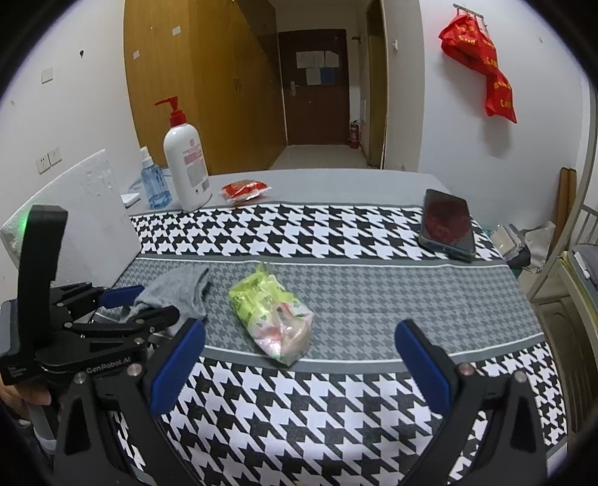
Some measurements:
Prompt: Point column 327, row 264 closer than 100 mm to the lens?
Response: No.

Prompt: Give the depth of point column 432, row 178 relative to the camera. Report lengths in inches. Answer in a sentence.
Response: The camera sees point column 432, row 178 at a depth of 16.1 in.

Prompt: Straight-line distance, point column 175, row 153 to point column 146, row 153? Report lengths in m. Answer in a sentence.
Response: The distance separating point column 175, row 153 and point column 146, row 153 is roughly 0.113 m.

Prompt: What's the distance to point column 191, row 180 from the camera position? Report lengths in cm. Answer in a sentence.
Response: The camera is separated from point column 191, row 180 by 32.9 cm.

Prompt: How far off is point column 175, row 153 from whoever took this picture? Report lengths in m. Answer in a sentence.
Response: The estimated depth of point column 175, row 153 from the camera is 0.290 m.

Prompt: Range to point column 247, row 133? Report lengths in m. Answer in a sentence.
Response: The camera is separated from point column 247, row 133 by 1.926 m.

